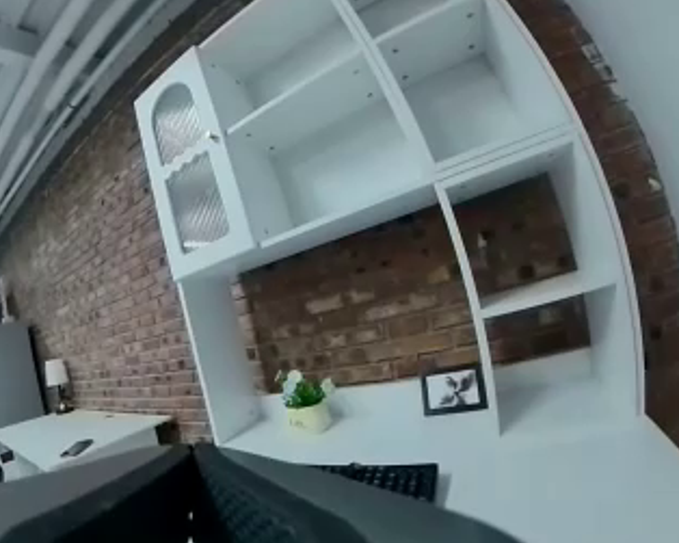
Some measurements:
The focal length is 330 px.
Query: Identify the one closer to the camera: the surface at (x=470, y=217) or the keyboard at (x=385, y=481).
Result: Closer: the keyboard at (x=385, y=481)
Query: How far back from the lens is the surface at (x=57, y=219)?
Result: It's about 1.625 metres away.
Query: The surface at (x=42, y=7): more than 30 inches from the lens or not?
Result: yep
